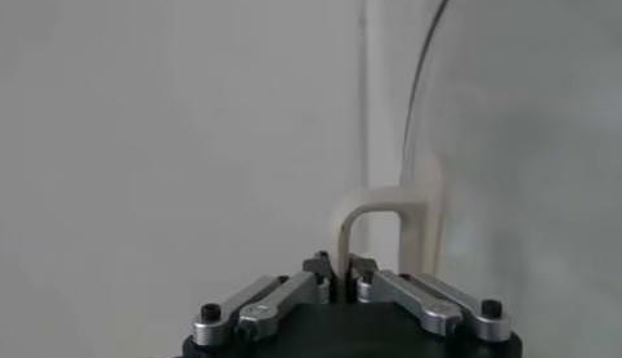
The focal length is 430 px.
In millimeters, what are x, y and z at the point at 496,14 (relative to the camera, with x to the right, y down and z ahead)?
(99, -87, 223)

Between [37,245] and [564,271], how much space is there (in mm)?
552

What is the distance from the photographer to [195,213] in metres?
0.527

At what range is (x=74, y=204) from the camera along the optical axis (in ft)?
1.657

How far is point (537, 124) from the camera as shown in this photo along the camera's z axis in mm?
200

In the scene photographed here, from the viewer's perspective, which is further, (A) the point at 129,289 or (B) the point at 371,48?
(A) the point at 129,289

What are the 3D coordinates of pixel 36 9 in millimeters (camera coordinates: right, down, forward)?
(-289, -178, 439)

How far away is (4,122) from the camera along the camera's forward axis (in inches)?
18.46

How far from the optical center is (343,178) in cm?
53.8

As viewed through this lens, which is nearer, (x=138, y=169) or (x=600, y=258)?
(x=600, y=258)

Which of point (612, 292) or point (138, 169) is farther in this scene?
point (138, 169)

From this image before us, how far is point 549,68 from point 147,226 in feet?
1.538

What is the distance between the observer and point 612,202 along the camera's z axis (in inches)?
6.49

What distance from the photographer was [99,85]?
0.469m

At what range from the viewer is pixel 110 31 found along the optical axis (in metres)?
0.454

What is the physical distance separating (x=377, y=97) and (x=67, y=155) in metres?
0.359

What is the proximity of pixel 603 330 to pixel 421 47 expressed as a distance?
0.222m

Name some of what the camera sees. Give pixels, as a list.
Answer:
- glass lid (571, 116)
